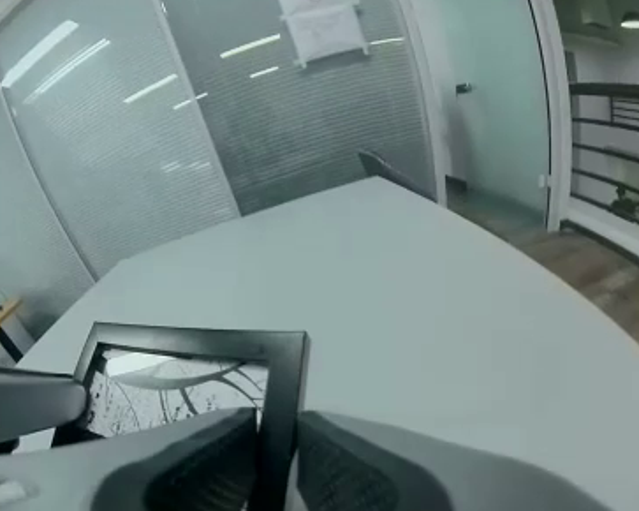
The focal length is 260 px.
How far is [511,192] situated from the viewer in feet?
7.005

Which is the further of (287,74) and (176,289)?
(287,74)

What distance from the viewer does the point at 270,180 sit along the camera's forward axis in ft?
4.545

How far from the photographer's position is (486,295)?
30.8 cm

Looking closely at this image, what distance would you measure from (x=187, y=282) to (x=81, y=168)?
4.417 feet

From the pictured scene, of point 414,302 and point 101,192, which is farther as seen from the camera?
point 101,192

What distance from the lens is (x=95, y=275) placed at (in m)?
1.414

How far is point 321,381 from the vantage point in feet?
0.846

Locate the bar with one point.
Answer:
[275,436]

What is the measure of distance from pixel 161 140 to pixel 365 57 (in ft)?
3.660

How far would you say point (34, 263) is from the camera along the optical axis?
50.17 inches

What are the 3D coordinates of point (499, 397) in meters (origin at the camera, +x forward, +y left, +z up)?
(0.198, -0.160, -0.117)

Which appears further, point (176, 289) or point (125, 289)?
point (125, 289)

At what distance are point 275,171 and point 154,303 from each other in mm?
1045

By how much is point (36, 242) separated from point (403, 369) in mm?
2248

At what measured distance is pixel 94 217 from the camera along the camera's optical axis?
1266 mm

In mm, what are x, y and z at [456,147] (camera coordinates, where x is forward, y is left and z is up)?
(2658, -1450, 1130)

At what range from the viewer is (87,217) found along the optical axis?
1254 millimetres
